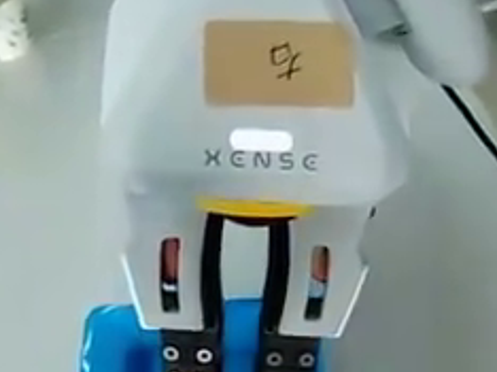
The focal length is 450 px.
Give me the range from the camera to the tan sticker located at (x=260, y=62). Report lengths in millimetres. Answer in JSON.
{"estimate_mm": 73}

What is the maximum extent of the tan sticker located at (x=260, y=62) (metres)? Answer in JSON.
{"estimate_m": 0.026}

